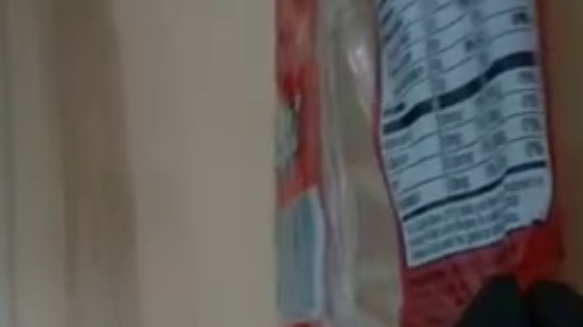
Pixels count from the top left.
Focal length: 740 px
From the camera's viewpoint, the farther of the spot at pixel (21, 175) and the spot at pixel (370, 207) is the spot at pixel (21, 175).
The camera is separated from the spot at pixel (314, 205) by 0.15 metres.
Between the spot at pixel (30, 96) and the spot at pixel (368, 110), the one that lies farther from the camera is the spot at pixel (30, 96).
The distance from the camera to the spot at pixel (17, 194) minus the distance to the spot at pixel (477, 212) comes out to 0.15 metres.
The spot at pixel (314, 205) and the spot at pixel (30, 96) sit about 0.15 metres from each other.
